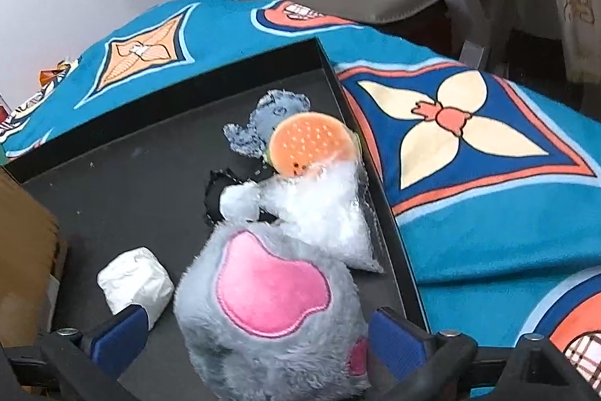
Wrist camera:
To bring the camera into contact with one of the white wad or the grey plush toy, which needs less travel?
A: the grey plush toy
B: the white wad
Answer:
A
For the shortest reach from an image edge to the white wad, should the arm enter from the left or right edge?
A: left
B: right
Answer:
A
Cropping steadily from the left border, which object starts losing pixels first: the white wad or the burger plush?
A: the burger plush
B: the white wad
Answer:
B
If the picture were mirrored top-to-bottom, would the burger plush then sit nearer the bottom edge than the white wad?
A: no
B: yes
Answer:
B
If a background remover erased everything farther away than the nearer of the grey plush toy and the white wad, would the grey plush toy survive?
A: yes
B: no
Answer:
A
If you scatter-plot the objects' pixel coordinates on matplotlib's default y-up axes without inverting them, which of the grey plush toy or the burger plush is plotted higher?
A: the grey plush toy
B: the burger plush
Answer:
A
